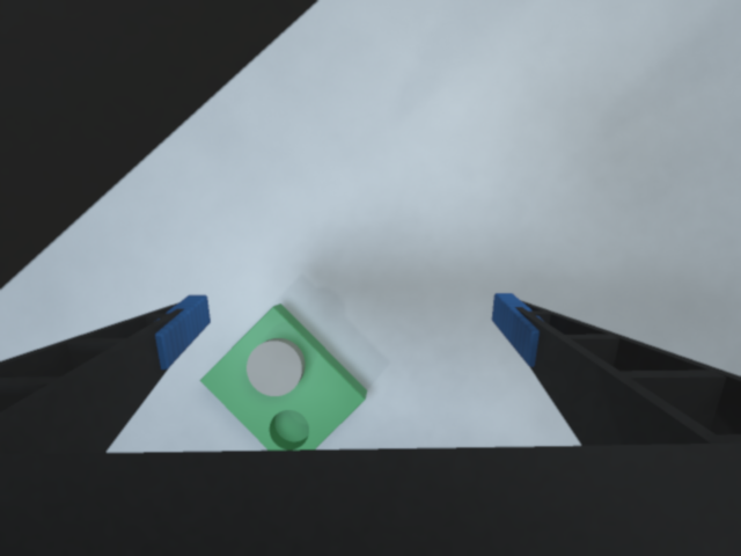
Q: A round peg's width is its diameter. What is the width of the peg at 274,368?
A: 0.03 m
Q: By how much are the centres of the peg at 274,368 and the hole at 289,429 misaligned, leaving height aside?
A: 0.04 m
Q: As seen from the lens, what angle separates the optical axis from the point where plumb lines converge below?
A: 3°
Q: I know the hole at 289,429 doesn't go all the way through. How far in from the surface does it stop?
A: 0.01 m
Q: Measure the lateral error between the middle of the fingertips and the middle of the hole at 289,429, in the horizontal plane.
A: 0.09 m
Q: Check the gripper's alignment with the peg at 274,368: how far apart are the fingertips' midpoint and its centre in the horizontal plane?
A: 0.06 m
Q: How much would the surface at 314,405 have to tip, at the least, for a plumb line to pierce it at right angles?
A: 0°
